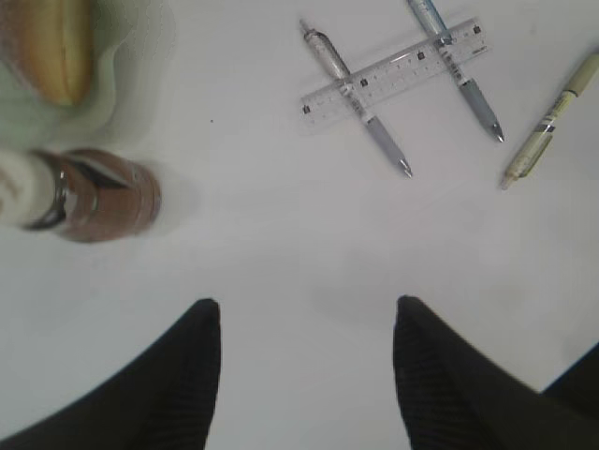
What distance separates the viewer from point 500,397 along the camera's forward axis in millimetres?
75

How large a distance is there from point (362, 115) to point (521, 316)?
0.676 feet

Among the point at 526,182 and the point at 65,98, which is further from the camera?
the point at 526,182

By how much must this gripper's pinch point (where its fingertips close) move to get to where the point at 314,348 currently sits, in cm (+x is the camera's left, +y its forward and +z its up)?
(-0.9, 24.4, -7.8)

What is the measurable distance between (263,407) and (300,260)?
11.8 centimetres

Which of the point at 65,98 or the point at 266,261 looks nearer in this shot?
the point at 65,98

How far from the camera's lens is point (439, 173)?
37.1cm

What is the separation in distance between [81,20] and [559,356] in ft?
1.448

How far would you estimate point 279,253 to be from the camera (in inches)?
14.27

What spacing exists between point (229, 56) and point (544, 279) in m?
0.308

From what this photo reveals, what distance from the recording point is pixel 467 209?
14.64 inches

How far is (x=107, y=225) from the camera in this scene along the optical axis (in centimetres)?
26.5

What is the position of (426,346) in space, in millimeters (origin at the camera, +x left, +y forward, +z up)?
(-26, 95, -28)

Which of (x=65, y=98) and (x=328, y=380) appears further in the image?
(x=328, y=380)

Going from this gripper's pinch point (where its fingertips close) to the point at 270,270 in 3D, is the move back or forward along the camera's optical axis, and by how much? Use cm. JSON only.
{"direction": "forward", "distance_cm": 24.1}

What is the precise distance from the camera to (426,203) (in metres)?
0.370

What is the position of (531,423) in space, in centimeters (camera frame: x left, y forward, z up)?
(-3.3, 6.7, -3.1)

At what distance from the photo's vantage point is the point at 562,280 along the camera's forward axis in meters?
0.377

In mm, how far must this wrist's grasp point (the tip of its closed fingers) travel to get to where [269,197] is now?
246

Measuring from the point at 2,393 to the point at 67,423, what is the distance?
0.360 metres

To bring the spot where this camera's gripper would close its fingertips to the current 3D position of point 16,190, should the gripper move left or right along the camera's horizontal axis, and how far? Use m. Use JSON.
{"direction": "left", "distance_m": 0.120}

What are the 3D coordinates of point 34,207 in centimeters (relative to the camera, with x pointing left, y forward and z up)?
(11.3, 19.7, 0.1)

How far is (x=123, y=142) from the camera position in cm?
35.7

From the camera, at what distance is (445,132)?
37.1 cm

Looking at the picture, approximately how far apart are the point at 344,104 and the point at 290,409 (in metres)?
0.244
